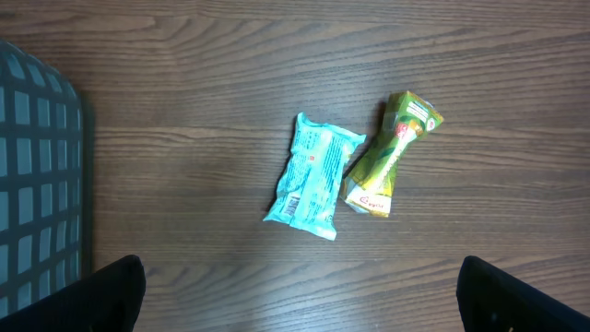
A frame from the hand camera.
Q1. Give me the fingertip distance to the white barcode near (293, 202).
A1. 23.4 cm

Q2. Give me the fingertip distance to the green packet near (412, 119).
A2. 24.3 cm

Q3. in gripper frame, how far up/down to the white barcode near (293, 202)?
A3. down by 10.8 cm

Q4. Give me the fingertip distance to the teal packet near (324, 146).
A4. 24.0 cm

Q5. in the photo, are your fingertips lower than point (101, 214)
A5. yes

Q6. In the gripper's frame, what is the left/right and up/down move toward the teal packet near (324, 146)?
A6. right by 3.2 cm, down by 5.1 cm

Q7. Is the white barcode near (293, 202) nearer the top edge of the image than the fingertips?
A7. yes

